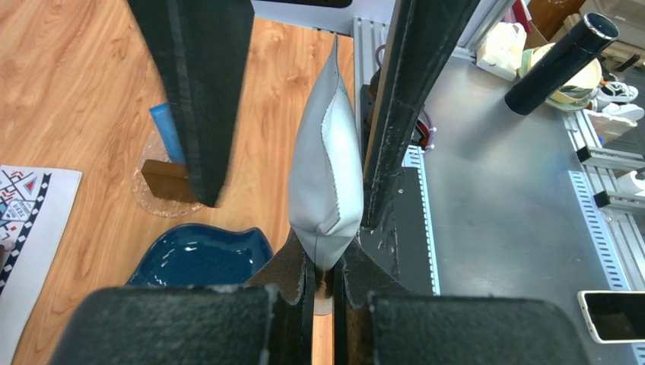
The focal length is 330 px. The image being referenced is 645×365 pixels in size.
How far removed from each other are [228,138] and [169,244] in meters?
0.37

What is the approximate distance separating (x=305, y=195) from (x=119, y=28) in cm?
70.2

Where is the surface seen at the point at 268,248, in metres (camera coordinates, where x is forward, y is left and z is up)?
(0.440, 0.080, -0.084)

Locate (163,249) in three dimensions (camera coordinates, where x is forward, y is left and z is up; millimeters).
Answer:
(416, 209, -81)

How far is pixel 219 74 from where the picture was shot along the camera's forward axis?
0.297ft

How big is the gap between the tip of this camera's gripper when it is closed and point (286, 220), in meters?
0.36

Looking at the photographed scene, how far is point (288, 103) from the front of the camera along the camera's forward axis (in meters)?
0.60

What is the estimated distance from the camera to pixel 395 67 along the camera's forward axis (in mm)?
75

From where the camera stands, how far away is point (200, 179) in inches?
3.59

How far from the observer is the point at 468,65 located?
0.77m

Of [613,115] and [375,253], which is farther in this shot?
[613,115]

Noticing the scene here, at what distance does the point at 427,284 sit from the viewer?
501 mm

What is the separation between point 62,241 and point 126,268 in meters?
0.09

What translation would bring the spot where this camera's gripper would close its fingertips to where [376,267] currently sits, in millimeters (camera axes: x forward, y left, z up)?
(-59, -15, -5)

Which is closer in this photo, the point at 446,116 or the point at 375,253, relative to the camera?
the point at 375,253

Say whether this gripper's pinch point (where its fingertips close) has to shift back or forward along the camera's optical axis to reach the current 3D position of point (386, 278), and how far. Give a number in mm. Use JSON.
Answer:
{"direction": "back", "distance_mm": 67}

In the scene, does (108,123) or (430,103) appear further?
(430,103)

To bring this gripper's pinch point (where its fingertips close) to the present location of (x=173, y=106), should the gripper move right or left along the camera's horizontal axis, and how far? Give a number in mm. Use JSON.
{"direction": "left", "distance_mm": 37}

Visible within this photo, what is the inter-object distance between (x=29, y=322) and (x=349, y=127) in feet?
1.60

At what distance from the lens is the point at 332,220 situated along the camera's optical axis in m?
0.07

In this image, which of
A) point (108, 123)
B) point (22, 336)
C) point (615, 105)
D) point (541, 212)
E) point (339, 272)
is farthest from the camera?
point (615, 105)

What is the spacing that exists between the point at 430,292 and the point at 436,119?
0.35 metres

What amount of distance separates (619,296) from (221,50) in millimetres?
746

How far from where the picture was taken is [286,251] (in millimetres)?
101

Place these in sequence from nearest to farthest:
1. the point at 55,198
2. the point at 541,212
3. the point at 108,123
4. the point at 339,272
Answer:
the point at 339,272, the point at 55,198, the point at 108,123, the point at 541,212

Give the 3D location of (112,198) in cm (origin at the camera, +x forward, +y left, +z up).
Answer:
(45.6, 30.1, -1.8)

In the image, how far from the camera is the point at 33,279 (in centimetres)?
39.1
